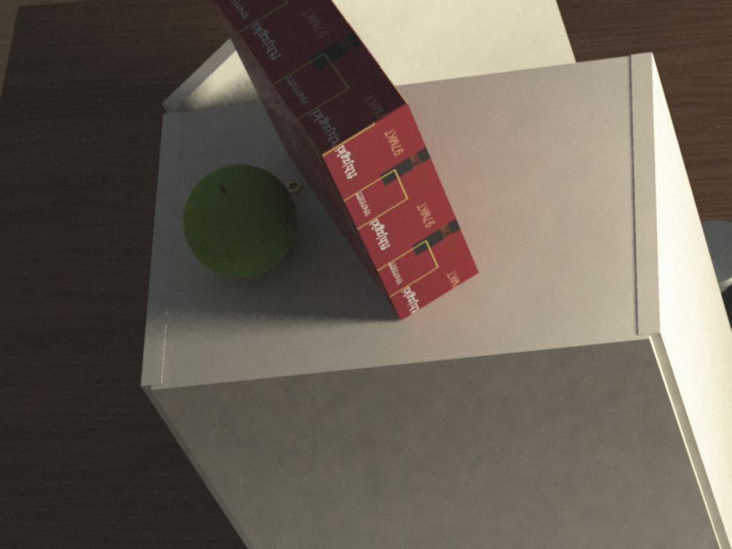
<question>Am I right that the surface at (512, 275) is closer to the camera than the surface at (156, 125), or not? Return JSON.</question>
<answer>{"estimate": true}</answer>
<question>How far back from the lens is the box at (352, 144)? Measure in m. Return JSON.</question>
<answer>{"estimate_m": 1.7}</answer>
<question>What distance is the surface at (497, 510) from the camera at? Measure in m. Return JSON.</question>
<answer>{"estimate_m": 2.0}</answer>
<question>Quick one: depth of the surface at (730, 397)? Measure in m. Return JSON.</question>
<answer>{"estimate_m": 2.2}</answer>
